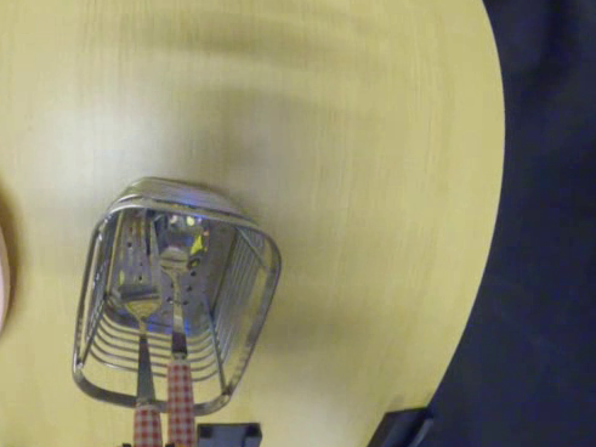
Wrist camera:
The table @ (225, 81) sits 22.9 cm from the camera.
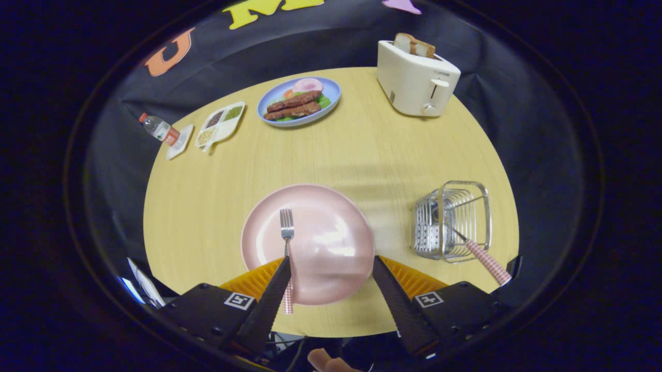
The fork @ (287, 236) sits 24.0 cm from the camera.
